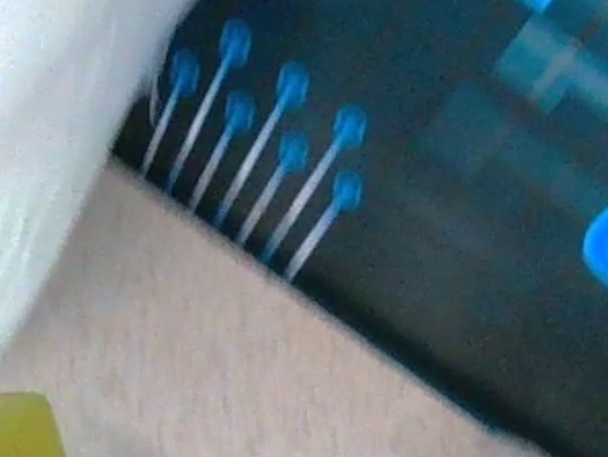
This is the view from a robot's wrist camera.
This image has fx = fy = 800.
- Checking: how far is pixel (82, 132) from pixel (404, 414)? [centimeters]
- 30.8 cm.
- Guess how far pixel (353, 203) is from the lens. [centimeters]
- 45.2 cm.
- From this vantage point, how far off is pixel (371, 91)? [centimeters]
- 39.8 cm.
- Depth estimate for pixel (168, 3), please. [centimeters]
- 21.0 cm.
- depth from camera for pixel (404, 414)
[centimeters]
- 48.3 cm.
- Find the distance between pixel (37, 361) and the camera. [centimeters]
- 42.7 cm.
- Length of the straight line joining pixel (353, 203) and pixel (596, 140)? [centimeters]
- 14.8 cm.
